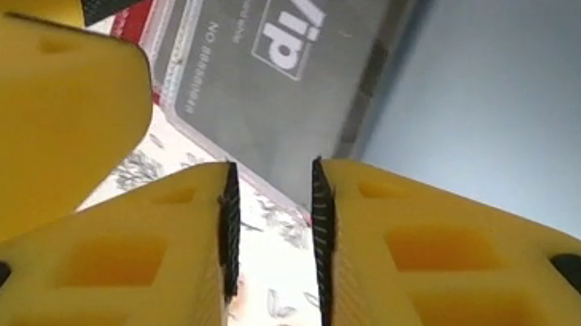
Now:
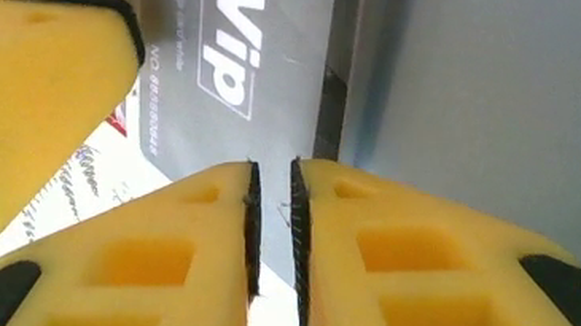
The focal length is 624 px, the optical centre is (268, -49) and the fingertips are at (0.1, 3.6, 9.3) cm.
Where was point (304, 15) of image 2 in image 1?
[364, 4]
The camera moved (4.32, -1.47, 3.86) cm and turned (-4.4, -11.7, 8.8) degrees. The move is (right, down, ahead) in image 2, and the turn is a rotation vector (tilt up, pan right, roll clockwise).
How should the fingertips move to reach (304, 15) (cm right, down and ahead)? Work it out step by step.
In image 1: (364, 4)
Lens distortion: small
With the camera's turn undone = (364, 4) rotated by (4.4, 11.7, -8.8) degrees = (503, -69)
Disparity in x = 503 − 304 = 199 px
Pixels from centre = 503 − 268 = 235 px
Depth = (focal length × move right − pixels from centre × move ahead) / disparity = (624 × 4.32 − 235 × 3.86) / 199 = (2695.68 − 907.1) / 199 = 1788.58 / 199 = 9.0 cm
Right of the camera = (x − centre x) × depth / focal length = (304 − 268) × 9.0 / 624 = 0.5 cm
Down from the camera = (y − centre y) × depth / focal length = (15 − (-49)) × 9.0 / 624 = 0.9 cm
From the fingertips = (right, down, depth) − fingertips = (0.5, 0.9, 9.0) − (0.1, 3.6, 9.3) = (0.4, -2.7, -0.3) cm
If I closed now, would that point be between the fingertips? no
